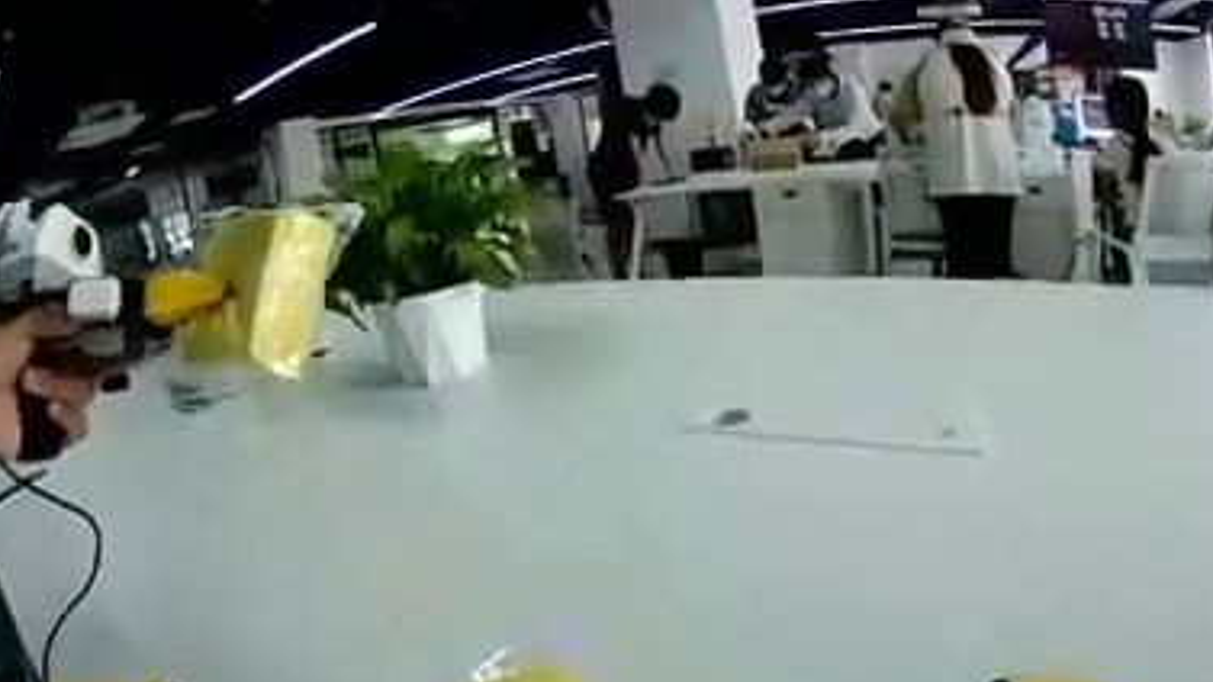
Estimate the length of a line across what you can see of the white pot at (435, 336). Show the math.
Real size ≈ 14.0 cm
Edge pixels: (387, 351), (484, 326)
Size in the image = √((484 - 387)² + (351 - 326)²) = 100 px
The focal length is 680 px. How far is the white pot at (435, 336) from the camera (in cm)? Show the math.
Distance from the camera = focal length · real size / size in the image = 680 · 14.0 / 100 = 95.2 cm
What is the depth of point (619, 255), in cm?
420.1
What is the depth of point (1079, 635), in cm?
29.6
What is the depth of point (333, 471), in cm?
70.3
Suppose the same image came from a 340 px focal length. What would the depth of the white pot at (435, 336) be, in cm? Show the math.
Distance from the camera = focal length · real size / size in the image = 340 · 14.0 / 100 = 47.6 cm
